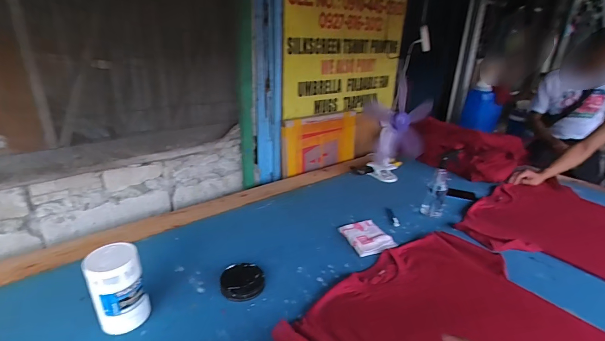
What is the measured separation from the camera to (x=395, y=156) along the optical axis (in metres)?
1.44

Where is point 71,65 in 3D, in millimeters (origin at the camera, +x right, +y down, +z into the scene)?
(-710, -322, 994)

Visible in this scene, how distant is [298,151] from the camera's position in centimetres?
152.2

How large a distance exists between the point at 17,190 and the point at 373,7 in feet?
5.25

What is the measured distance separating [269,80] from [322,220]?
25.66 inches

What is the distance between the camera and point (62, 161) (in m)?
1.03

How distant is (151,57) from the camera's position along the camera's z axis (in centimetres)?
114.0

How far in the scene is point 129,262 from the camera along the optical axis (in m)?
0.65

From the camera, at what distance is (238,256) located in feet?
3.12

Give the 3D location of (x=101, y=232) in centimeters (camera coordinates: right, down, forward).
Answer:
(-62.6, 19.4, 100.8)

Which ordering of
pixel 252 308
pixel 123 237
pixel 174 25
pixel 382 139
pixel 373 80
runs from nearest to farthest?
pixel 252 308
pixel 123 237
pixel 174 25
pixel 382 139
pixel 373 80

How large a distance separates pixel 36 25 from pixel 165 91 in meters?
0.39

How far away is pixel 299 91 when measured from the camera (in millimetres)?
1468

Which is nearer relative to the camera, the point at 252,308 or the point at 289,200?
the point at 252,308

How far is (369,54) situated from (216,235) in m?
1.19

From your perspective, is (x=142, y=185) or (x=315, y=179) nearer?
(x=142, y=185)

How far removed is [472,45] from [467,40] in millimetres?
61

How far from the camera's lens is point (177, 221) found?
112.5cm

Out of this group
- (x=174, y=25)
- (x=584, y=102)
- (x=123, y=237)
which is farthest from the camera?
(x=584, y=102)

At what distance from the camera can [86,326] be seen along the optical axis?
0.72 metres

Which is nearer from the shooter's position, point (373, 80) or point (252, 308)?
point (252, 308)

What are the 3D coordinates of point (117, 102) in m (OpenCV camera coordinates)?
(-0.662, -0.243, 1.160)

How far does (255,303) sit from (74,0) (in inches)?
40.79
